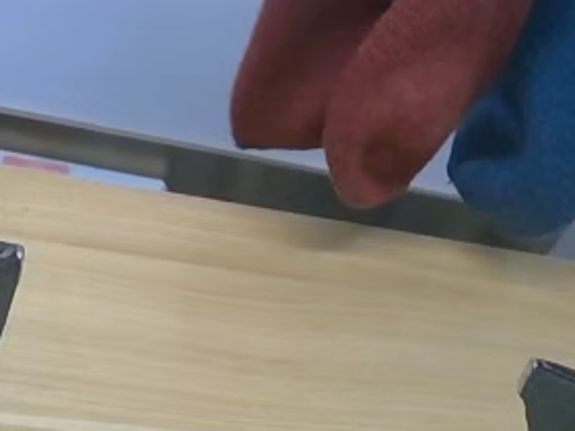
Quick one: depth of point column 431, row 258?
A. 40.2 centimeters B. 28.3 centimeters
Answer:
B.
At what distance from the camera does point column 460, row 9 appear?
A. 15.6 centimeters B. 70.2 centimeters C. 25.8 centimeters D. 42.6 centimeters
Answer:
C.
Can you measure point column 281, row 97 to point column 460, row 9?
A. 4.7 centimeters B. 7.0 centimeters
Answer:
B.
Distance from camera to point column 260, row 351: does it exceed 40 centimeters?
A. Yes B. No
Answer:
B.
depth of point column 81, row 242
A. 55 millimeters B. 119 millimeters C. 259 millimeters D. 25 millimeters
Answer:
C.
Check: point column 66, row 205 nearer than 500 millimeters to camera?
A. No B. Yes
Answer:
B.
